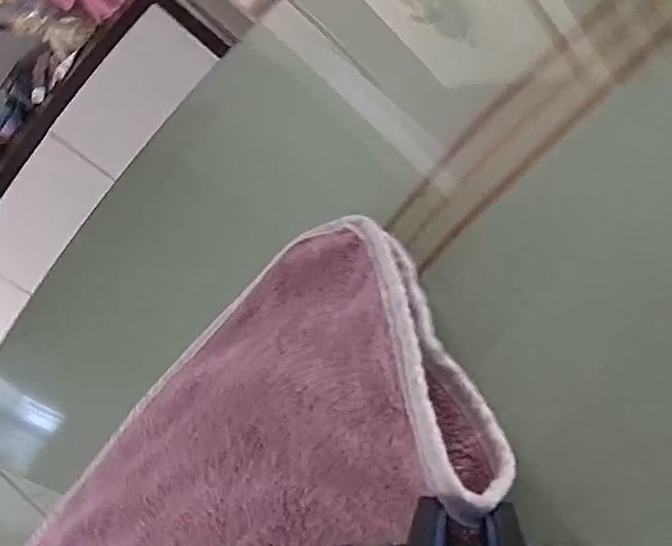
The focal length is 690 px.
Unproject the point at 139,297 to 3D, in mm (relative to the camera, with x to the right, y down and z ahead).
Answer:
(-100, 10, 347)

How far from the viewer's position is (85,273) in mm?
437

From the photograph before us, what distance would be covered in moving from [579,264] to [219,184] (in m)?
0.221

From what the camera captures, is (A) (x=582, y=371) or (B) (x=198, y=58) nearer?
(A) (x=582, y=371)

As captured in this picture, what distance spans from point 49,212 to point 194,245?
1403 mm

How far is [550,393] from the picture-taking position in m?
0.152

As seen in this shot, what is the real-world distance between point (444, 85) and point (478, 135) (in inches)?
1.59

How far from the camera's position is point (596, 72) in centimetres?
20.0

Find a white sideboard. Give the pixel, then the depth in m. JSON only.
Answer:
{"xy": [80, 167], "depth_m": 1.553}

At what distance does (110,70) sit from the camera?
1465mm

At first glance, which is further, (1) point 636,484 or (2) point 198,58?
(2) point 198,58

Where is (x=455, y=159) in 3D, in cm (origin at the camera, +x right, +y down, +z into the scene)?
(3.8, -3.7, 22.4)

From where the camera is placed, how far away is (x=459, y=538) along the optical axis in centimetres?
14.1

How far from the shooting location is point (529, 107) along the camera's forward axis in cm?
21.3

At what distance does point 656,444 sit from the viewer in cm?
12.7

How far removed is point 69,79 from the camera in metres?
1.455

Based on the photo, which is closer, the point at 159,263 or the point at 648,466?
the point at 648,466

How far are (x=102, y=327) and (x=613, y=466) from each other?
297mm
